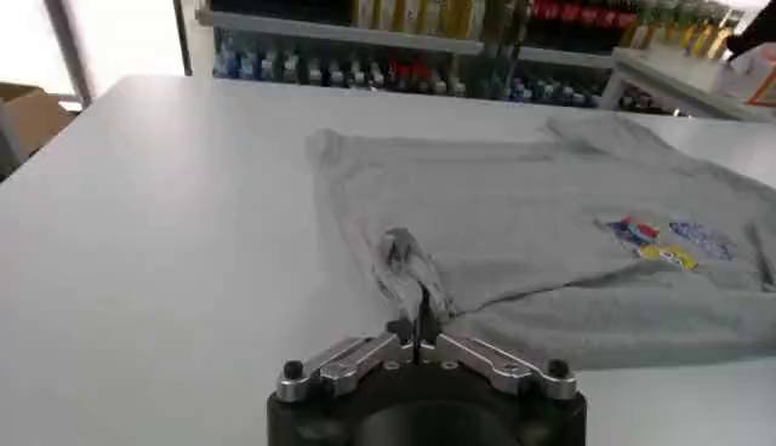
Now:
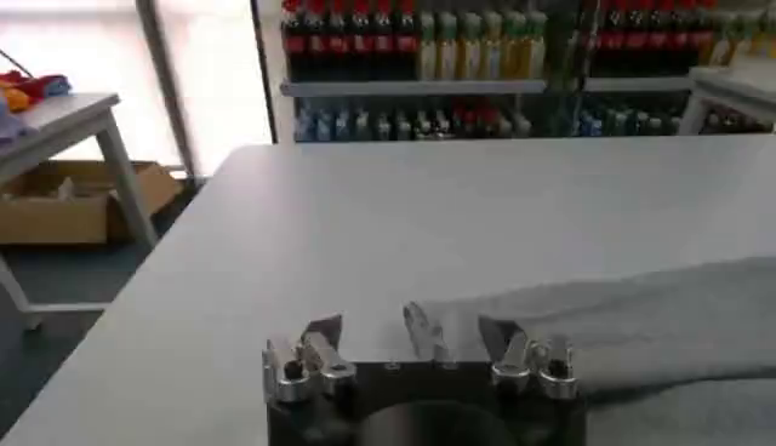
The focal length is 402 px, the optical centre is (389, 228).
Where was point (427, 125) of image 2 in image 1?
[360, 76]
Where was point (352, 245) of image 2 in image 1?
[260, 197]
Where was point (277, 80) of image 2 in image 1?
[191, 4]
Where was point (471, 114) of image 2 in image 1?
[406, 70]
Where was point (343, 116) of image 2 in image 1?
[270, 57]
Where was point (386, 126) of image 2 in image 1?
[317, 74]
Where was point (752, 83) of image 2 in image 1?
[662, 69]
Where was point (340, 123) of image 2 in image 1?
[266, 64]
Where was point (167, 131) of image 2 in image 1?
[55, 51]
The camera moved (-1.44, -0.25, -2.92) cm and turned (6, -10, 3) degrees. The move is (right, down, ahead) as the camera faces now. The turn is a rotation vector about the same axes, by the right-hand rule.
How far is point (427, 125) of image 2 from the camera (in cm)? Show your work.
Match in image 1: (360, 76)
Lens distortion: small
Without the rotation = (360, 76) rotated by (-6, 10, -3) degrees = (424, 122)
Disparity in x = 424 − 427 = -3 px, too small to triangulate
Estimated depth ≈ 139.5 cm
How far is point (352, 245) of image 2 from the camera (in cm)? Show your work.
Match in image 1: (260, 197)
Lens distortion: small
Without the rotation = (260, 197) rotated by (-6, 10, -3) degrees = (334, 244)
Disparity in x = 334 − 352 = -18 px
Pixels from centre = 334 − 389 = -55 px
Depth = (focal length × move right − pixels from centre × move ahead) / disparity = (402 × (-1.44) − (-55) × (-2.92)) / (-18) = (-578.88 − 160.6) / (-18) = -739.48 / (-18) = 41.1 cm
